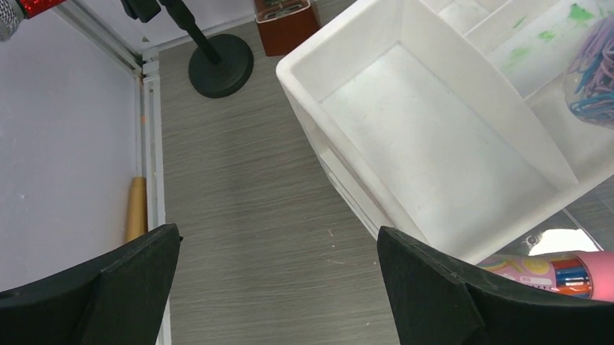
Prompt: If this photo were printed on thin paper and held up to a light, would the pink cap located at (600, 261) look to the left or right of the brown metronome located at (286, 17) when seen from the front?
Response: right

Prompt: Assuming the lens faces south, is the brown metronome located at (286, 17) east or west of the pink cap located at (600, 261)?
Response: east

Prompt: A helper must lay a rope straight from the camera to one object. Which requires the shortest rope, the brown metronome located at (286, 17) or the pink cap located at (600, 261)?
Response: the pink cap

Prompt: For someone looking through this camera's viewfinder, is the white tray located at (444, 160) on their right or left?
Response: right

Prompt: If this photo were rotated 180 degrees, which would then sit nearer the bottom edge, the pink cap located at (600, 261) or the brown metronome located at (286, 17)?
Response: the brown metronome

